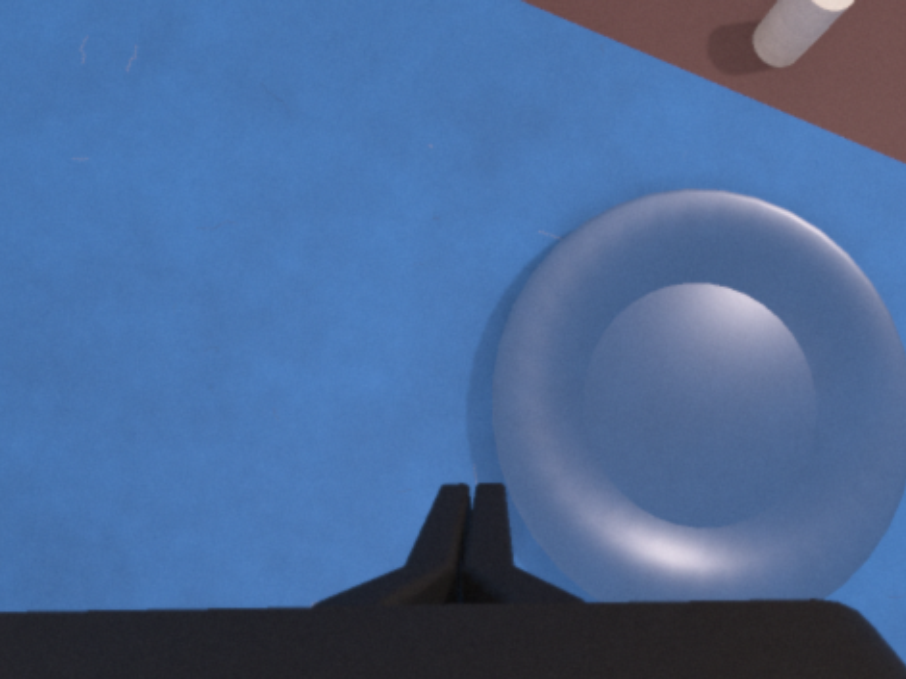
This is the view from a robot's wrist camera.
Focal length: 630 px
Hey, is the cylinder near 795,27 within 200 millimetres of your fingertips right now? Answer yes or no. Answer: no
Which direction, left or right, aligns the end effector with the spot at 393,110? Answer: left
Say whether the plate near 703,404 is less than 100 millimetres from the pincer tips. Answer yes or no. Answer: no
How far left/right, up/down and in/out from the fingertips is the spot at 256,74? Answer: left by 122 millimetres; up by 117 millimetres; forward by 226 millimetres
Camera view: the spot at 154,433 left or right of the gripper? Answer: left
